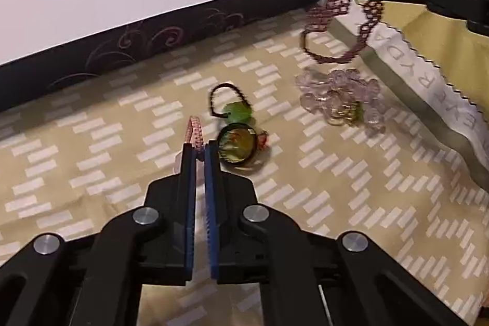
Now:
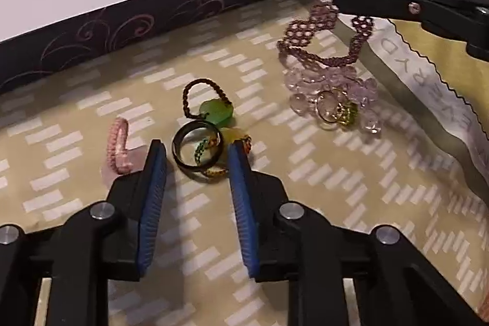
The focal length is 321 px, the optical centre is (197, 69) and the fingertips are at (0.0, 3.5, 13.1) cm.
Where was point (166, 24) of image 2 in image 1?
[193, 35]
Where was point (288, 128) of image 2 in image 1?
[299, 122]
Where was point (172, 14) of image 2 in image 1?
[198, 26]
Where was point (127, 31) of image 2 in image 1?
[160, 41]
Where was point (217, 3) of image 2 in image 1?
[237, 17]
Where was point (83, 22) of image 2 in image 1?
[124, 32]
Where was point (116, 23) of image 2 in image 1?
[151, 33]
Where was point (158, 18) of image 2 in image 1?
[186, 30]
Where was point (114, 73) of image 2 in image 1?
[149, 76]
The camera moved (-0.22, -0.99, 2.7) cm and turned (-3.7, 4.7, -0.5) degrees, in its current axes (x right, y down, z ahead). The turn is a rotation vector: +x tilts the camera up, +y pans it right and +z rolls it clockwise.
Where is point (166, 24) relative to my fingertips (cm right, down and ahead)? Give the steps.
In image 1: (193, 35)
Lens distortion: small
Corrected for the turn = (193, 35) rotated by (3.7, -4.7, 0.5) degrees = (167, 14)
Disparity in y = 14 - 24 = -10 px
Pixels from centre = 14 - 69 = -55 px
Depth = (focal length * move down - pixels from centre * move ahead) / disparity = (321 * (-0.99) - (-55) * 2.7) / (-10) = (-317.79 - (-148.5)) / (-10) = -169.29 / (-10) = 16.9 cm
Right of the camera = (x - centre x) * depth / focal length = (166 - 197) * 16.9 / 321 = -1.6 cm
Down from the camera = (y - centre y) * depth / focal length = (24 - 69) * 16.9 / 321 = -2.4 cm
From the fingertips = (right, down, depth) - fingertips = (-1.6, -2.4, 16.9) - (0.0, 3.5, 13.1) = (-1.6, -5.9, 3.8) cm
Between the fingers? no
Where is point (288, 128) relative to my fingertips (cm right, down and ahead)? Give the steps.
In image 1: (299, 122)
Lens distortion: small
Corrected for the turn = (299, 122) rotated by (3.7, -4.7, 0.5) degrees = (270, 101)
Disparity in y = 101 - 128 = -27 px
Pixels from centre = 101 - 69 = 32 px
Depth = (focal length * move down - pixels from centre * move ahead) / disparity = (321 * (-0.99) - 32 * 2.7) / (-27) = (-317.79 - 86.4) / (-27) = -404.19 / (-27) = 15.0 cm
Right of the camera ≈ 4.5 cm
Down from the camera ≈ 2.8 cm
From the fingertips = (right, down, depth) - fingertips = (4.5, 2.8, 15.0) - (0.0, 3.5, 13.1) = (4.5, -0.7, 1.9) cm
Between the fingers? no
